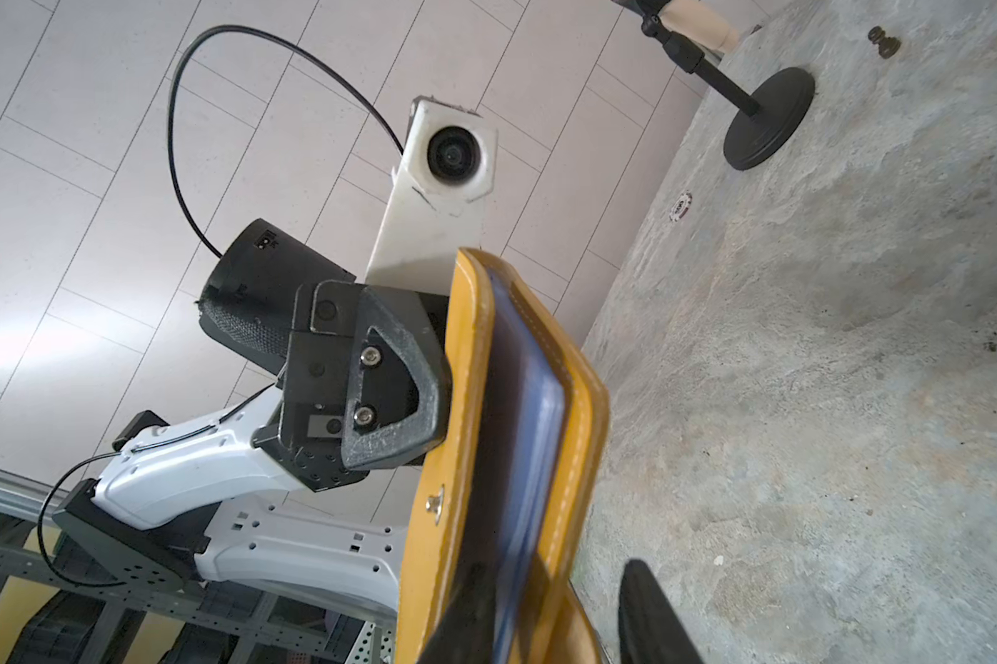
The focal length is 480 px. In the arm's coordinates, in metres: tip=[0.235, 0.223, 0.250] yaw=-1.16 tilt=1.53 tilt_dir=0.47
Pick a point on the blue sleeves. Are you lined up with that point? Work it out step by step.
Blue sleeves: at (527, 430)
Where the gripper would land if lowered straight down: (555, 580)
Error right in the image ~ 0.015 m (as if seen from straight overhead; perspective puts the point's pixel left of the landing spot)
Error up in the image ~ 0.015 m
Image right, in the arm's axes = (cos(yaw), sin(yaw)) = (cos(-1.16), sin(-1.16)) = (0.399, -0.917)
Image up, in the arm's axes = (-sin(yaw), cos(yaw)) = (0.917, 0.399)
Move = error right * image right + error up * image up = 0.015 * (0.399, -0.917) + 0.015 * (0.917, 0.399) = (0.020, -0.008) m
Target = tip + move = (0.235, 0.223) + (0.020, -0.008) = (0.255, 0.215) m
Length of the move = sqrt(0.020**2 + (-0.008)**2) = 0.022 m
Lined up (within 0.02 m)? 0.022 >= 0.02, so no
